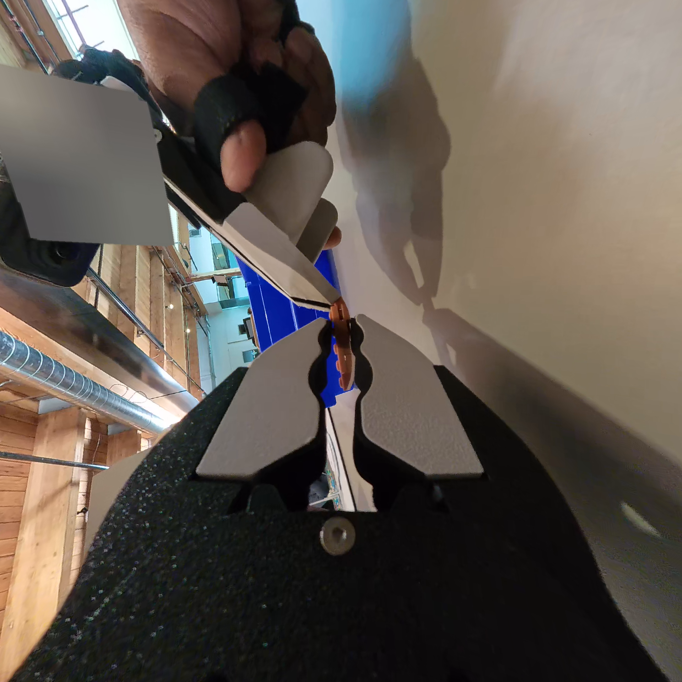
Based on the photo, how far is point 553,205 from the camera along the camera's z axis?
0.07 meters

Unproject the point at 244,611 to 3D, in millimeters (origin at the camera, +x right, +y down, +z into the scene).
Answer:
(-14, 39, 41)

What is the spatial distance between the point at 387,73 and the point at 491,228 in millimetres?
100

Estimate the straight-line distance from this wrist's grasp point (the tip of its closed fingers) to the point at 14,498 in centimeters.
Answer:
419.2

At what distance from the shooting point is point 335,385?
32.5 centimetres

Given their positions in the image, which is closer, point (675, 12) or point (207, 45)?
point (675, 12)

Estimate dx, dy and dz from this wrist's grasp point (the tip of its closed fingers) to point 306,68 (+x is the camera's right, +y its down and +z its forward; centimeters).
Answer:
(-1.7, -12.9, 0.1)

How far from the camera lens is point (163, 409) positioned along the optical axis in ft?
14.17

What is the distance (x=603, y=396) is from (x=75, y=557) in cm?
494.8

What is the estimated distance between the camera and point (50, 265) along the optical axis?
0.487ft

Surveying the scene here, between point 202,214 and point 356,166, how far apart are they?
0.384ft

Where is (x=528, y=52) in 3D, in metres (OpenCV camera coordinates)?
(0.048, -0.073, 0.073)

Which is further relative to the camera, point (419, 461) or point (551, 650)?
point (419, 461)

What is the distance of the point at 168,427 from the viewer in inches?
165.05

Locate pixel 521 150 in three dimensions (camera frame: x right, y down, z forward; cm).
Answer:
(5.0, -5.3, 8.0)

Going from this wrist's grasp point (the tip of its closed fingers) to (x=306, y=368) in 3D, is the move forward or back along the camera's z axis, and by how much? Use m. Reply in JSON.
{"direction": "back", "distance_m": 0.050}

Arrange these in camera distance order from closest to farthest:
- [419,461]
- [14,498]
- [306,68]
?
[419,461] → [306,68] → [14,498]

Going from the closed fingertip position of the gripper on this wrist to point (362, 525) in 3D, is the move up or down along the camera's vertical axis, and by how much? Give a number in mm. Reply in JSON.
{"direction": "down", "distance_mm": 42}

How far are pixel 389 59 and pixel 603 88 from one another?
0.357 feet

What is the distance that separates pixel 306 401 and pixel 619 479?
83mm

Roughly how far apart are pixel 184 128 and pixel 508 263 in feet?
0.48

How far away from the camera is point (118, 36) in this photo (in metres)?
4.44

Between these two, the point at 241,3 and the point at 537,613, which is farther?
the point at 241,3

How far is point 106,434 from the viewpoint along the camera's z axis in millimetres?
3988

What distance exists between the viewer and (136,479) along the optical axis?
0.06 m

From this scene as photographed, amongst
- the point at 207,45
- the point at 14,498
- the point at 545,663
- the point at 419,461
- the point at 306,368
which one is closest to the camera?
the point at 545,663

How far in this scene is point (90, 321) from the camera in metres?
2.71
